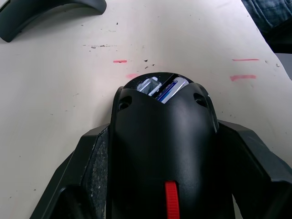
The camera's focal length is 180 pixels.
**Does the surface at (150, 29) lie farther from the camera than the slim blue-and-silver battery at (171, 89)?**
Yes.

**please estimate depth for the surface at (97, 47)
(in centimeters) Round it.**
16 cm.

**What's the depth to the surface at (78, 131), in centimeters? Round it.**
11 cm.

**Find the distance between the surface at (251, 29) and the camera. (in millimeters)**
174 mm.

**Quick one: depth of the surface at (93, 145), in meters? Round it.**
0.07 m.

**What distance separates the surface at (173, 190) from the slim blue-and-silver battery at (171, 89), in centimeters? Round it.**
5 cm.

